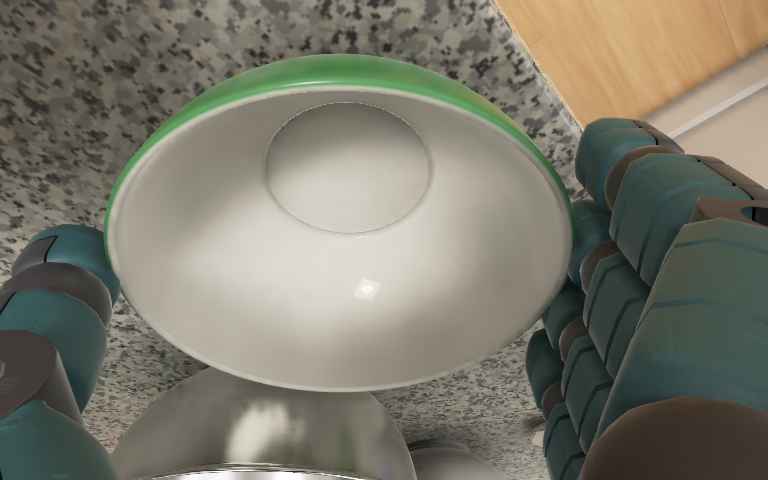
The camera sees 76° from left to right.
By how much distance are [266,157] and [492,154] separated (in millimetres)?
89

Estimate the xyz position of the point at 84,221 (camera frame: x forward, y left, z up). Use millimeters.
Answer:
(230, 139, 9)

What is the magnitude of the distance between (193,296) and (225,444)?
7.6 cm

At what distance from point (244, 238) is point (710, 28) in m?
1.232

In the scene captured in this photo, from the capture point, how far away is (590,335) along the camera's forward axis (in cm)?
13.9

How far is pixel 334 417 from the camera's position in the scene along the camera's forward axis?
0.250 m

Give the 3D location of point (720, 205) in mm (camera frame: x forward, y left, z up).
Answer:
(95, -65, 7)

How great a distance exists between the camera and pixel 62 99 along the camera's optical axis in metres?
0.186

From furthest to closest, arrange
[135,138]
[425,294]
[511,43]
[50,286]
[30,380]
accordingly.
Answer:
1. [425,294]
2. [135,138]
3. [511,43]
4. [50,286]
5. [30,380]

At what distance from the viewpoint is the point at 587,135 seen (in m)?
0.153

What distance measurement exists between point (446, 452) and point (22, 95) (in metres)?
0.372

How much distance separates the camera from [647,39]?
1.076m

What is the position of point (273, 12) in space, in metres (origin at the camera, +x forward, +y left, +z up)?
(0.166, 0.037, 0.076)

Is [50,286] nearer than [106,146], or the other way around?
[50,286]

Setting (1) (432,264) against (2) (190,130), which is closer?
(2) (190,130)

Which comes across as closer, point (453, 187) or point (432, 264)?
point (453, 187)

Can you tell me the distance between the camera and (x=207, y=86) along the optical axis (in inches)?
7.26

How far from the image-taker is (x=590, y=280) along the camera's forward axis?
145 millimetres

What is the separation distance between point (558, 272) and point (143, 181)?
0.441ft

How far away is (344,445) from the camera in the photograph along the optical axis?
24.0cm

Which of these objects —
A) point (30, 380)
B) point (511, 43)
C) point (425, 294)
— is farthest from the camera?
point (425, 294)

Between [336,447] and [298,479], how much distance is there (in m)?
0.167

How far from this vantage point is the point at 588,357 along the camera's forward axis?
0.142 metres
